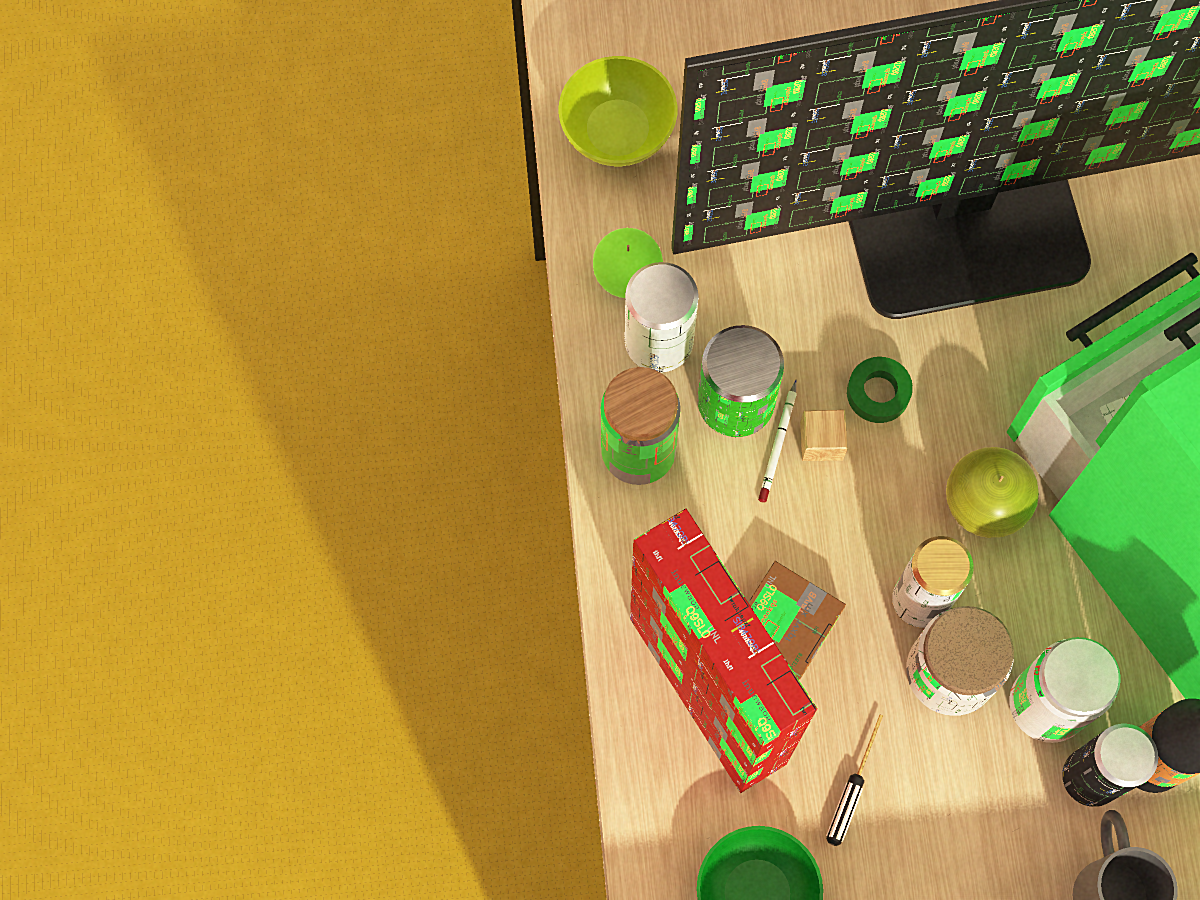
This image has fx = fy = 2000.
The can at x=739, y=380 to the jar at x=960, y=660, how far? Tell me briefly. Somewhere around 0.31 m.
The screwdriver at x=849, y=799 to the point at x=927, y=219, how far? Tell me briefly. Somewhere around 0.57 m.
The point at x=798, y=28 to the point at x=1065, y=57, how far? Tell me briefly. Somewhere around 0.43 m.
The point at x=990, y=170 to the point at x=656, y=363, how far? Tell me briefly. Somewhere around 0.36 m.
